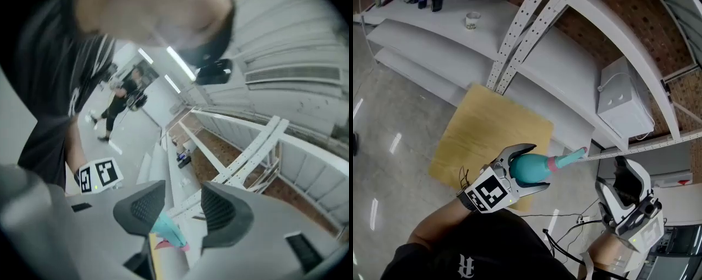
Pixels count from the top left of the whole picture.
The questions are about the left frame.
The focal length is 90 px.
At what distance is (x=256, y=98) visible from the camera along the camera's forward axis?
3.305 feet

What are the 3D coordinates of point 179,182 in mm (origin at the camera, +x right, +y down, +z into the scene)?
(51, 438, 876)

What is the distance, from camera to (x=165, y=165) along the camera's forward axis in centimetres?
190.7

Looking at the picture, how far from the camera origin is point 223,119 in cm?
101.6

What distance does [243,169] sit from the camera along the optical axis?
1.384 ft

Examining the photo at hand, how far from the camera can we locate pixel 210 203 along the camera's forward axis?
8.1 centimetres

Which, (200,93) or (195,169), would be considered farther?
(200,93)

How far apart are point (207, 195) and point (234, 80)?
2235 mm

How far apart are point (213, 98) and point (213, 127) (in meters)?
1.715

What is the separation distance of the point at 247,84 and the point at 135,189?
1.701m

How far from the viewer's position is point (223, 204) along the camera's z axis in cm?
6.1

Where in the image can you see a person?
(129,95)

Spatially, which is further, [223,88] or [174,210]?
[223,88]

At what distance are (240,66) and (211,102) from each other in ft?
7.520

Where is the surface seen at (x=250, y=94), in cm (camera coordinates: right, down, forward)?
(122.7, -74.8, 106.3)

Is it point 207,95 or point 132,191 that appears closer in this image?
point 132,191

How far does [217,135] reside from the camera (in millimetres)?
1710

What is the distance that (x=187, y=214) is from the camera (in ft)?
1.637
